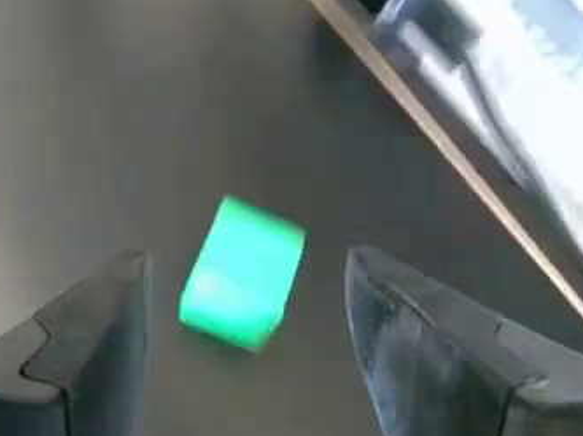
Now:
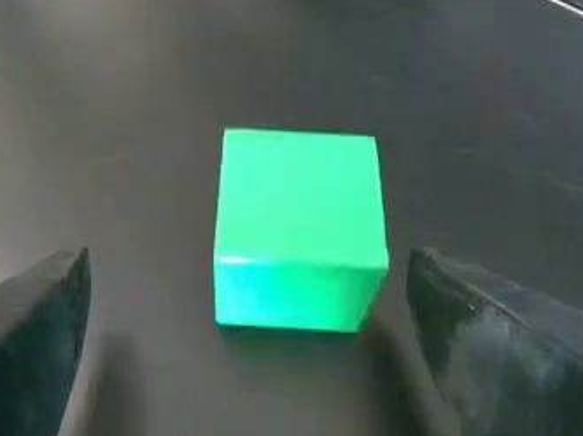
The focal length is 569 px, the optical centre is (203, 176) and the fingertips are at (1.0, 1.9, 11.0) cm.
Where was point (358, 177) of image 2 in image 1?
[285, 263]
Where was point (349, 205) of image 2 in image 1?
[274, 276]
